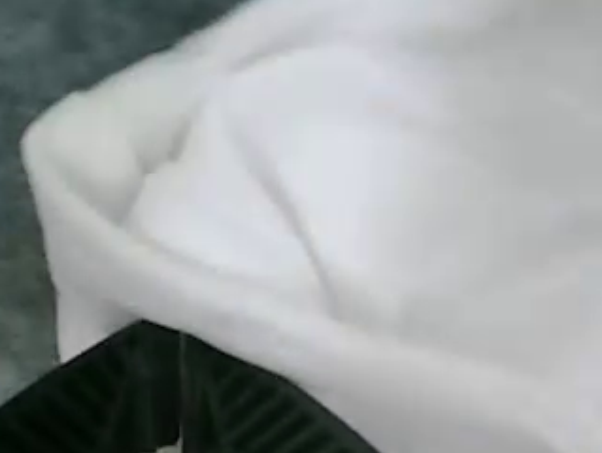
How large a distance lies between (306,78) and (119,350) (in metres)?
0.05

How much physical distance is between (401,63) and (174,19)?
0.03 m

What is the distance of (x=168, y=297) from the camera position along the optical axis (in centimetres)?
12.0

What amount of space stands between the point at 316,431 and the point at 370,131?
3.9 centimetres

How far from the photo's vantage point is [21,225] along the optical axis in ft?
0.40

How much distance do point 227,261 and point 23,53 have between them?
0.04 metres

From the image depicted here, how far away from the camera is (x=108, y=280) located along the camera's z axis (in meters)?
0.12

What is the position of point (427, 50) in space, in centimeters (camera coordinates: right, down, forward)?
(1.6, -2.2, 10.7)

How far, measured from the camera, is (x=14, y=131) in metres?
0.12

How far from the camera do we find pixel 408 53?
0.11 m

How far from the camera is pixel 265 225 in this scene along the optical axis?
117mm

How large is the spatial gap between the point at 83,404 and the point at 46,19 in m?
0.05

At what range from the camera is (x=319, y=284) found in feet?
0.40

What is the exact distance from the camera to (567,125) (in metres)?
0.11

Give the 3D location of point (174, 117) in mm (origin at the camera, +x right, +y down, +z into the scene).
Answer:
(-17, -14, 111)

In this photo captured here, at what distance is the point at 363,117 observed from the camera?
0.365 feet

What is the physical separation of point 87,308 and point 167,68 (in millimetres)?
40

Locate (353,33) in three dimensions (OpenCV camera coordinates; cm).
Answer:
(0.7, -2.4, 10.6)
